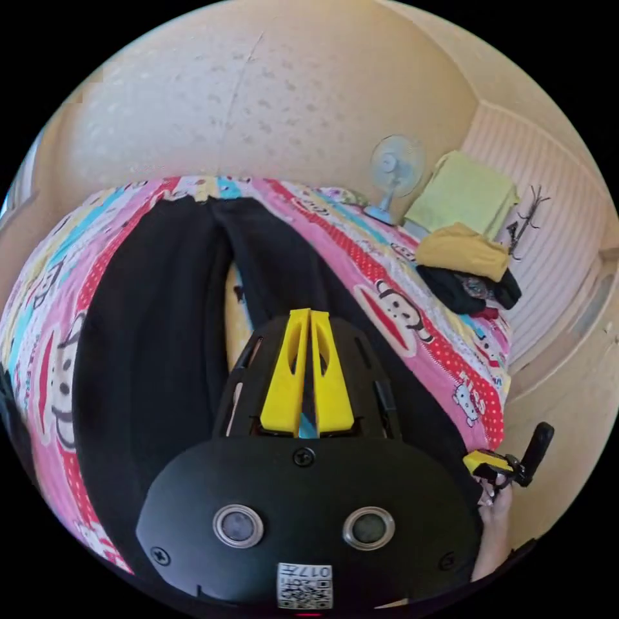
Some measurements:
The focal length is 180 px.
[request] With point (434, 446) as zero, what's the depth of point (396, 342)? Reply in plain English.
[reply] 191 mm farther.
[request] Let me check the distance from point (343, 404) to point (443, 291). Reply in plain English.
[reply] Close to 837 mm.
[request] Work out whether point (437, 407) or point (443, 291) is the more distant one. Reply in plain English.
[reply] That's point (443, 291).
[request] Point (376, 301) — depth? Reply in plain English.
[reply] The depth is 502 mm.
[request] Let me know the depth of point (244, 290). Reply in plain English.
[reply] Roughly 345 mm.
[request] Give me the direct distance from point (437, 407) to point (434, 446). Reply in plain English.
[reply] It comes to 82 mm.
[request] distance from camera to point (343, 404)? Reply in plain English.
[reply] I'd say 69 mm.
[request] Straight-line distance, point (244, 290) to point (376, 301)? Reply in plain English.
[reply] About 354 mm, straight-line.
